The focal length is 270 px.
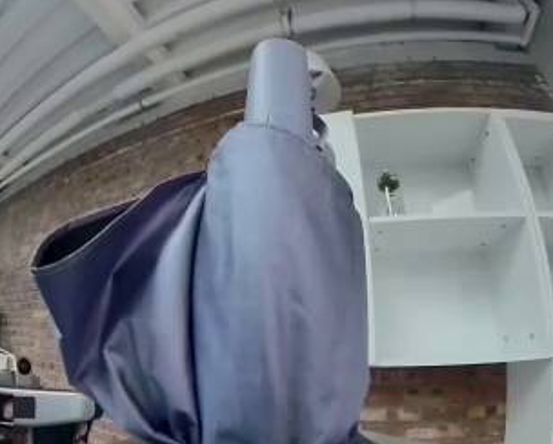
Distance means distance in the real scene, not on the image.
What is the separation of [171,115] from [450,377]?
180.5 cm

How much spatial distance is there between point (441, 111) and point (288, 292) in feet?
2.83

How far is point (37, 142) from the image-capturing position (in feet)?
5.04

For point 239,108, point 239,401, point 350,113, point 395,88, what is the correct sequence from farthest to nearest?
1. point 239,108
2. point 395,88
3. point 350,113
4. point 239,401

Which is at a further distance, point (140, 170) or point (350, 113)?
point (140, 170)

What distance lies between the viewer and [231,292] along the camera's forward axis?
0.07 m

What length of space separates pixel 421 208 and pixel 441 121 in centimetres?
27.5

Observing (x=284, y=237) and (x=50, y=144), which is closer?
(x=284, y=237)

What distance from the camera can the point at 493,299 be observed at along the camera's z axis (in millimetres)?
676

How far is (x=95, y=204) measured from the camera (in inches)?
57.90

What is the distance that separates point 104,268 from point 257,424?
2.31 inches

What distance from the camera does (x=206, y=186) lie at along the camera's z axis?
0.08 metres

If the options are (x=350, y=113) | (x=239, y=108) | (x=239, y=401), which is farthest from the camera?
(x=239, y=108)

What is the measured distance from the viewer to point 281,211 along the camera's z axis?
7.3 centimetres

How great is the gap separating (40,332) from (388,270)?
1882 mm

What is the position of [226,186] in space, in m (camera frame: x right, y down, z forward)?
(-0.013, -0.010, 0.076)

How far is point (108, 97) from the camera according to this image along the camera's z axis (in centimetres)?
137.4

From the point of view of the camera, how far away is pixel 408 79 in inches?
48.04

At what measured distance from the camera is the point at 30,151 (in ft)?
5.15

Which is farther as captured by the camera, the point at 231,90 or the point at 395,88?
the point at 231,90

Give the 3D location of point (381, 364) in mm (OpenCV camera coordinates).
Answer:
(216, 276, 481)

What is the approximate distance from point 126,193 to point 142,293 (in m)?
1.55

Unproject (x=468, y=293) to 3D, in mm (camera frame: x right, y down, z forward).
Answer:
(580, 184, 717)
